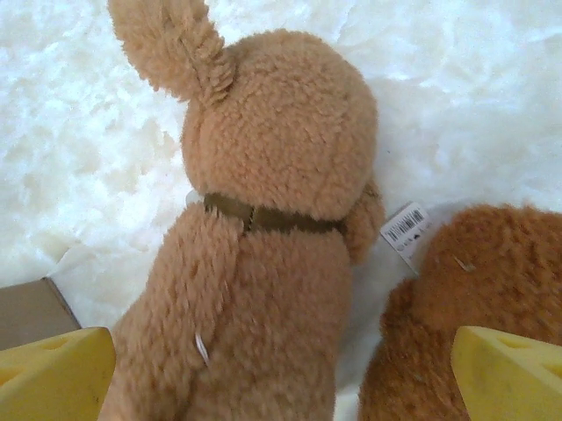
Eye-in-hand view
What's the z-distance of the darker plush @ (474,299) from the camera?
~15.9 cm
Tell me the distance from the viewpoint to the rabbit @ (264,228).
~16.3 cm
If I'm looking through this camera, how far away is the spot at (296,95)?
~15.8 cm
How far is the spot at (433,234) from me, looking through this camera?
~23.5 cm
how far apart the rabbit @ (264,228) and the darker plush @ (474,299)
~10.3 cm
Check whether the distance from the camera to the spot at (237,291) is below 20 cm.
Yes
